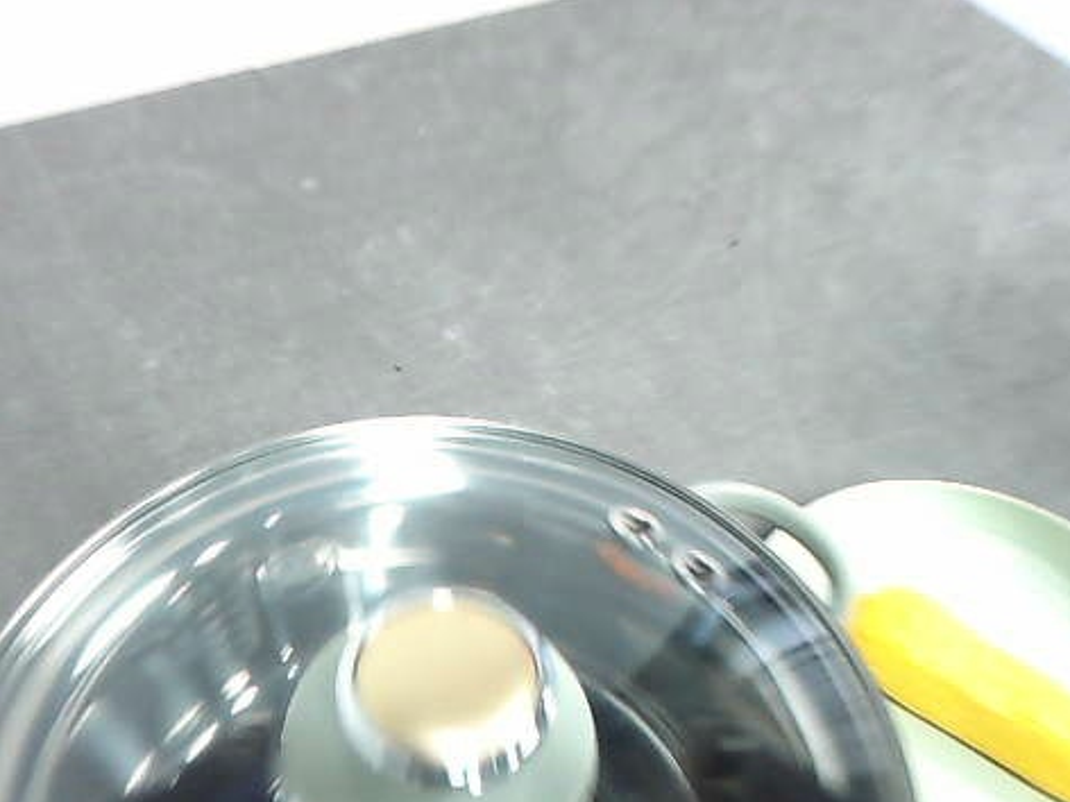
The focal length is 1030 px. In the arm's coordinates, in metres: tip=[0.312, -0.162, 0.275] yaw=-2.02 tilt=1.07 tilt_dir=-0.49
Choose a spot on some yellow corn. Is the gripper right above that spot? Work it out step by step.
Yellow corn: pixel (930, 662)
Spot straight below the gripper: below the picture
Gap right in the picture ≈ 0.188 m
Gap up in the picture ≈ 0.161 m
Picture right, in the arm's axes = (cos(yaw), sin(yaw)) = (cos(-2.02), sin(-2.02)) = (-0.434, -0.901)
Picture up, in the arm's axes = (-sin(yaw), cos(yaw)) = (0.901, -0.434)
Move = gap right · picture right + gap up · picture up = 0.188 · (-0.434, -0.901) + 0.161 · (0.901, -0.434) = (0.063, -0.239) m
Target = tip + move = (0.312, -0.162) + (0.063, -0.239) = (0.375, -0.401) m
Distance to move = √(0.063² + (-0.239)²) = 0.247 m
Lined up (within 0.02 m)? 0.247 ≥ 0.02, so no
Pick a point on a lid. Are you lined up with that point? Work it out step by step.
Lid: pixel (486, 630)
Spot straight below the gripper: below the picture
Gap right in the picture ≈ 0.003 m
Gap up in the picture ≈ 0.060 m
Picture right, in the arm's axes = (cos(yaw), sin(yaw)) = (cos(-2.02), sin(-2.02)) = (-0.434, -0.901)
Picture up, in the arm's axes = (-sin(yaw), cos(yaw)) = (0.901, -0.434)
Move = gap right · picture right + gap up · picture up = 0.003 · (-0.434, -0.901) + 0.060 · (0.901, -0.434) = (0.053, -0.029) m
Target = tip + move = (0.312, -0.162) + (0.053, -0.029) = (0.365, -0.191) m
Distance to move = √(0.053² + (-0.029)²) = 0.060 m
Lined up (within 0.02 m)? 0.060 ≥ 0.02, so no
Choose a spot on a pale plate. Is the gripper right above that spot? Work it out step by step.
Pale plate: pixel (1050, 594)
Spot straight below the gripper: below the picture
Gap right in the picture ≈ 0.276 m
Gap up in the picture ≈ 0.224 m
Picture right, in the arm's axes = (cos(yaw), sin(yaw)) = (cos(-2.02), sin(-2.02)) = (-0.434, -0.901)
Picture up, in the arm's axes = (-sin(yaw), cos(yaw)) = (0.901, -0.434)
Move = gap right · picture right + gap up · picture up = 0.276 · (-0.434, -0.901) + 0.224 · (0.901, -0.434) = (0.082, -0.346) m
Target = tip + move = (0.312, -0.162) + (0.082, -0.346) = (0.394, -0.508) m
Distance to move = √(0.082² + (-0.346)²) = 0.356 m
Lined up (within 0.02 m)? 0.356 ≥ 0.02, so no
